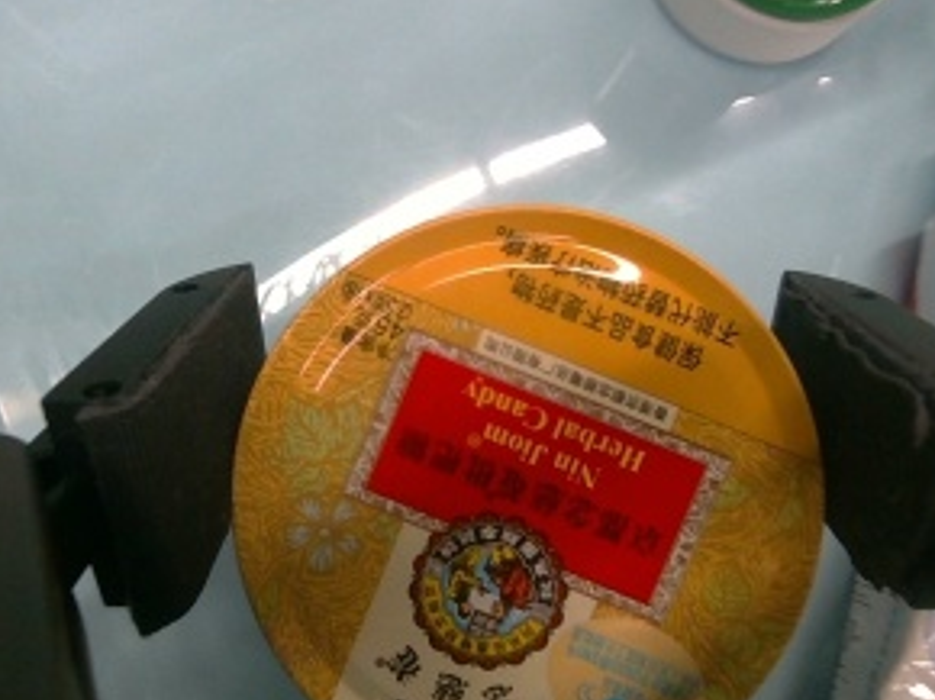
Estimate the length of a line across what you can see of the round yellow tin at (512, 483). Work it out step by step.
True span ≈ 6.2 cm
Edges: (236, 483), (820, 483)
Span in the image = 820 - 236 = 584 px
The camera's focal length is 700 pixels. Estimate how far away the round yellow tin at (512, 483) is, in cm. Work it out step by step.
Depth = focal length × true span / span in the image = 700 × 6.2 / 584 = 7.4 cm
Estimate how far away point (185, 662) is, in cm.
11.1
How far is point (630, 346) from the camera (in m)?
0.075
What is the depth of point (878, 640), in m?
0.104
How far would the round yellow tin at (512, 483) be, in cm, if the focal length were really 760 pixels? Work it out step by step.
Depth = focal length × true span / span in the image = 760 × 6.2 / 584 = 8.1 cm
